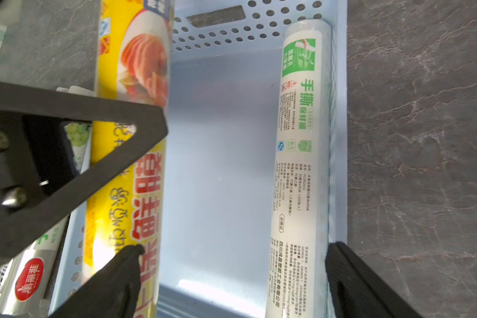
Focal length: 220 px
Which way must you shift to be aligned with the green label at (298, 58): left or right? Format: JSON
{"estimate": "right"}

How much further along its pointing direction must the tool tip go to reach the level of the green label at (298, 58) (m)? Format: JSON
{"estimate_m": 0.157}

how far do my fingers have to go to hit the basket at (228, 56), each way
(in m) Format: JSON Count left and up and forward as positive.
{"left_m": 0.006, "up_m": 0.044, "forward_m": 0.249}

